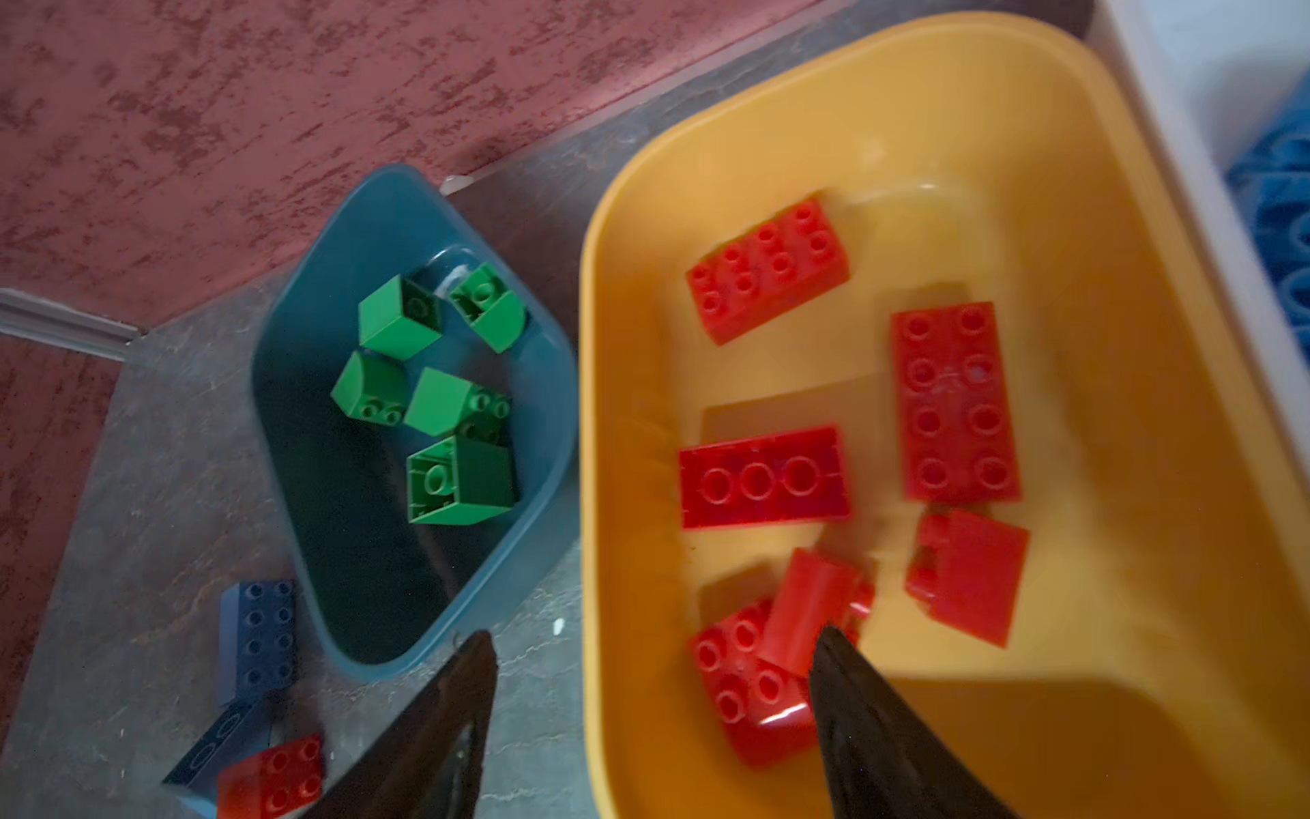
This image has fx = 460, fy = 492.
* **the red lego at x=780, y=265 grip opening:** 37 mm
